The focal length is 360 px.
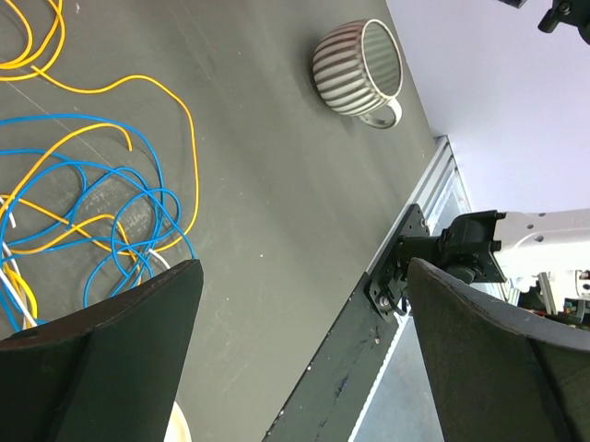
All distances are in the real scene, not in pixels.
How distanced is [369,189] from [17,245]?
15.58 inches

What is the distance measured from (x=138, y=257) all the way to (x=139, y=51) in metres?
0.16

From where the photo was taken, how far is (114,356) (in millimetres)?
83

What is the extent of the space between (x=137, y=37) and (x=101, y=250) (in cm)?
16.5

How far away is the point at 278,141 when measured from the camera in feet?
1.24

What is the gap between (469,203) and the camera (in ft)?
2.59

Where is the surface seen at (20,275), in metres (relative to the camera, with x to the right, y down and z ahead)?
(-0.162, 0.031, 0.206)

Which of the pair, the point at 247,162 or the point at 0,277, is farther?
the point at 247,162

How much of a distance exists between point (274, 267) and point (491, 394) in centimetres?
29.0

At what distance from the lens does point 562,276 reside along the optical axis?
4.247 feet

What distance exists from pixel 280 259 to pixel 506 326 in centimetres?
30.0

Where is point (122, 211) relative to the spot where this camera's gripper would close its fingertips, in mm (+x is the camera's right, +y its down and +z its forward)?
(-126, -26, 103)

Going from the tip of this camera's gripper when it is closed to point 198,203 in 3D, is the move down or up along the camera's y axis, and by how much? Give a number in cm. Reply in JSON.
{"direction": "up", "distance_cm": 3.4}

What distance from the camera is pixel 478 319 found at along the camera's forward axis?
0.285ft

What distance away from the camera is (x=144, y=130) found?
275 millimetres

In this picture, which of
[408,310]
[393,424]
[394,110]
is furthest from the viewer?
[408,310]

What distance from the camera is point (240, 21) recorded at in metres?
0.35

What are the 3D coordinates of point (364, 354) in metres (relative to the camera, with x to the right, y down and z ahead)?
(0.083, 0.171, 0.462)

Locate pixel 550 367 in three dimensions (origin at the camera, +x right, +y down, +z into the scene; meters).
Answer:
(0.044, 0.025, 0.062)

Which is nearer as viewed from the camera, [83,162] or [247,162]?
[83,162]

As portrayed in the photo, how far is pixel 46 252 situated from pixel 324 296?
277mm

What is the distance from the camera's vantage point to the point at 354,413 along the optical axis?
436 mm

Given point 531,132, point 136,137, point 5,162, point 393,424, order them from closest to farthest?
point 5,162 < point 136,137 < point 393,424 < point 531,132

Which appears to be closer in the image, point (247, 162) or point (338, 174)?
point (247, 162)

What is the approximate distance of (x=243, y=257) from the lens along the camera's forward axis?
1.103 feet

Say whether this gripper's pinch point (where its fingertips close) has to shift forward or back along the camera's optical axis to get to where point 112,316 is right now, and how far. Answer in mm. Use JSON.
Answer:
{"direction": "back", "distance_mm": 62}

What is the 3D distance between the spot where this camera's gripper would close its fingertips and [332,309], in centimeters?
29.2
